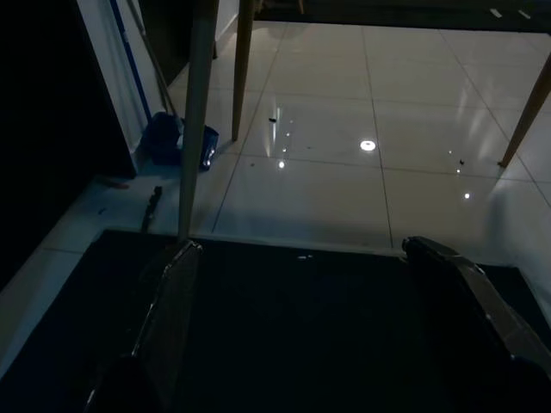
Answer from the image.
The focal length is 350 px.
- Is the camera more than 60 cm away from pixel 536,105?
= yes
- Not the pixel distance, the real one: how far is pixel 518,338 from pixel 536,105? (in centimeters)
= 139.5
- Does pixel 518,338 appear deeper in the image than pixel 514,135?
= no
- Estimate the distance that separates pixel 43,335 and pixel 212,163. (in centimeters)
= 80.0
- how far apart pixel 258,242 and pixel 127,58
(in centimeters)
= 78.2
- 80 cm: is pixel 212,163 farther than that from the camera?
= yes
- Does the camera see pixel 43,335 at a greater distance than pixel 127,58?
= no
